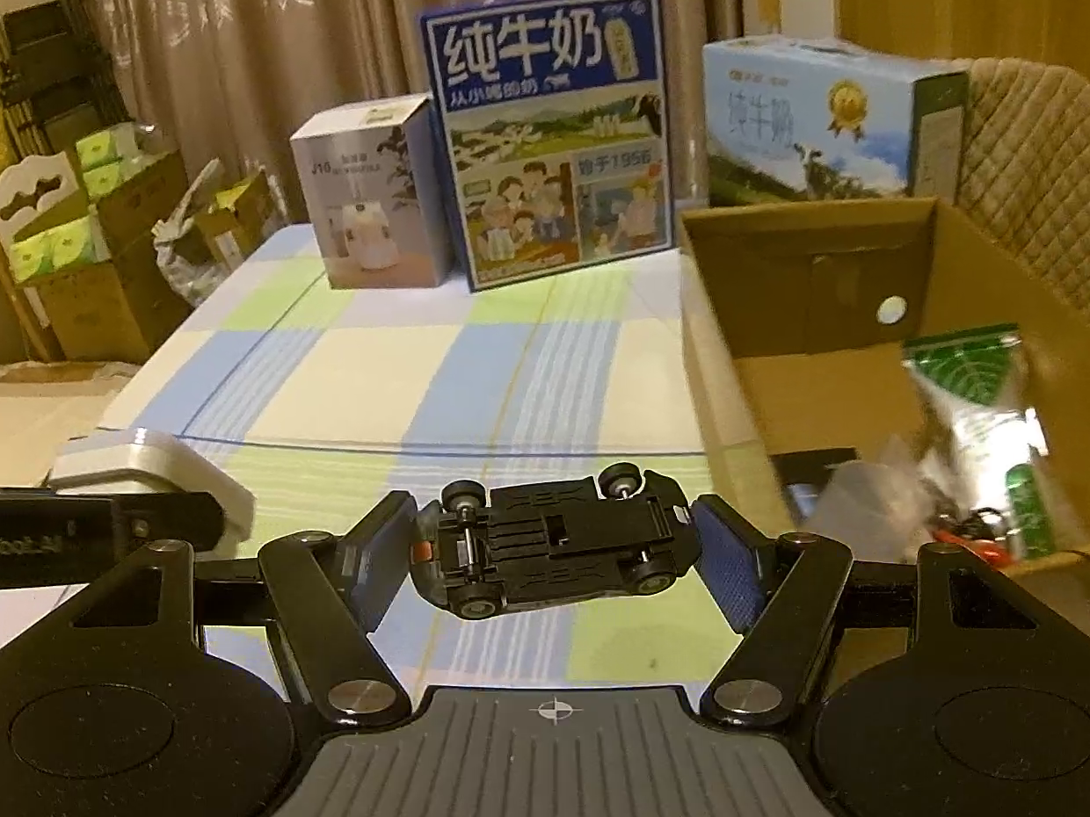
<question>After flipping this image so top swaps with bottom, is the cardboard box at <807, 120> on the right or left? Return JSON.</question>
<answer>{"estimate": "right"}</answer>
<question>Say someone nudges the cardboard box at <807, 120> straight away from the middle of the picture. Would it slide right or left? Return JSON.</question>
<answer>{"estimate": "right"}</answer>
